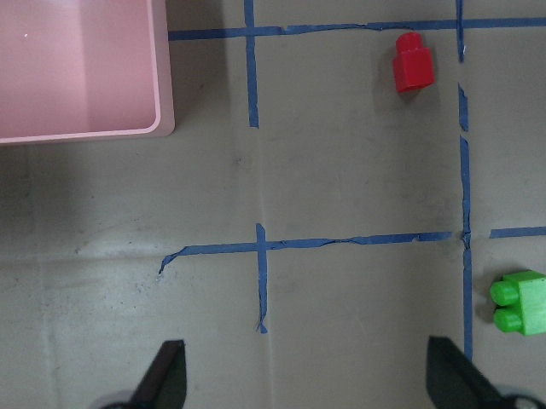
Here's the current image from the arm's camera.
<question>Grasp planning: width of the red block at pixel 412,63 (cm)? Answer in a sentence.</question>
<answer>The real-world width of the red block at pixel 412,63 is close to 4.0 cm.</answer>
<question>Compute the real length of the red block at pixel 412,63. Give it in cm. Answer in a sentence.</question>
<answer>The estimated length of the red block at pixel 412,63 is 6.1 cm.</answer>
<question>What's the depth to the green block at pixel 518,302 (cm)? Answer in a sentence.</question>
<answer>In camera coordinates, the green block at pixel 518,302 has a depth of 43.7 cm.</answer>
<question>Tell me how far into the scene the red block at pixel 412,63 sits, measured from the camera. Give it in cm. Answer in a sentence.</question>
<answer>Seen from the camera, the red block at pixel 412,63 lies at a depth of 41.3 cm.</answer>
